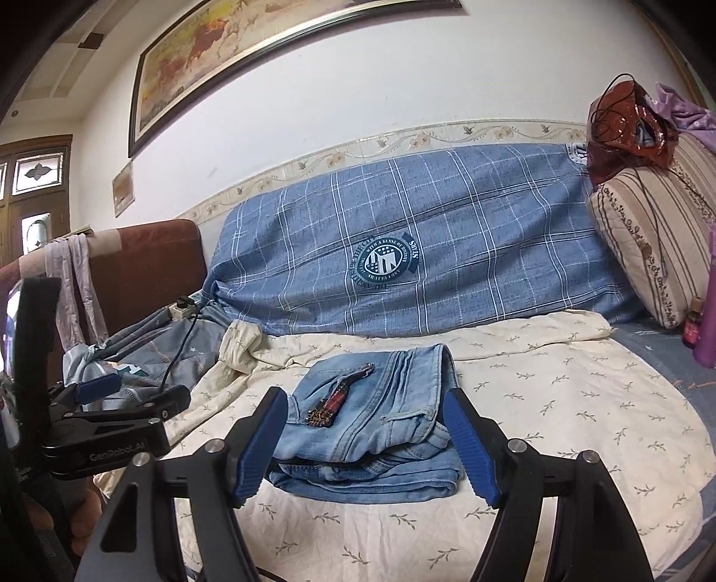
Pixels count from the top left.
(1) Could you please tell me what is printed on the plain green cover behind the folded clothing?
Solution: The cover is actually blue with white checked lines, and it has a round emblem printed on it.
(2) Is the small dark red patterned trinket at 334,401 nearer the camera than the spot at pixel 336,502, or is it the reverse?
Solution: spot at pixel 336,502
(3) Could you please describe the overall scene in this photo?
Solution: A gripper with dark arms and blue pads faces a sofa or bed covered with a cream, leaf-patterned cloth, where folded blue denim lies with a small red patterned item on it. Behind it is a blue checked cover with a round emblem, and a framed picture hangs on the white wall. A striped cushion and a shiny reddish-brown bag are on the right.
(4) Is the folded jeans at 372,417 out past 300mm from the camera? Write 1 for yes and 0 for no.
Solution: 0
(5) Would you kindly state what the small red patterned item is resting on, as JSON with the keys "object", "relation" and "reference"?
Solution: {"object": "small red patterned item", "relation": "on", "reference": "folded blue denim"}
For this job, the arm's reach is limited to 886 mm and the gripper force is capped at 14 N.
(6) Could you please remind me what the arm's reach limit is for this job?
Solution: 886 mm
